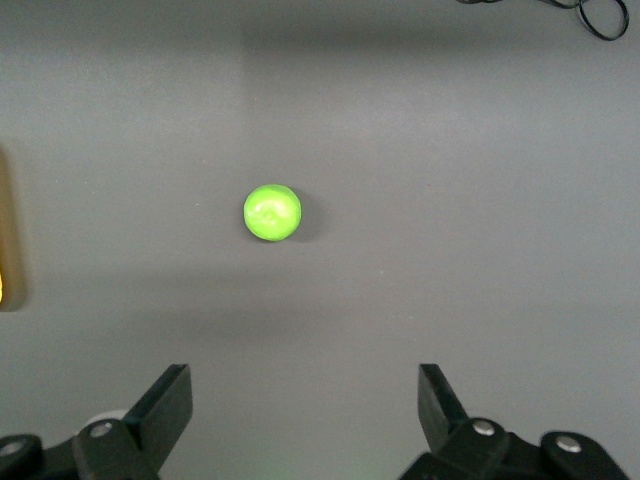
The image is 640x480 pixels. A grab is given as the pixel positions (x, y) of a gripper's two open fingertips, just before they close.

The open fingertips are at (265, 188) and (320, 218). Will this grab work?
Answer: No

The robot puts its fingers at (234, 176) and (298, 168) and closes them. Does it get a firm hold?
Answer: No

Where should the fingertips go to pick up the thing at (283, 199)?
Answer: [[249, 189], [296, 235]]

